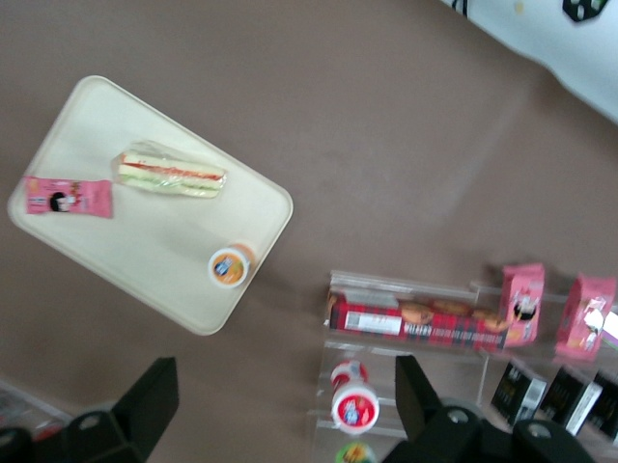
[INFO] the tray @ [126, 251] depth value: 0.586 m
[INFO] the sandwich @ [173, 174] depth (from camera): 0.540 m
[INFO] distance camera to point [542, 176]: 0.591 m
[INFO] estimated depth of point [204, 107]: 0.576 m
[INFO] point [108, 224] depth value: 0.583 m
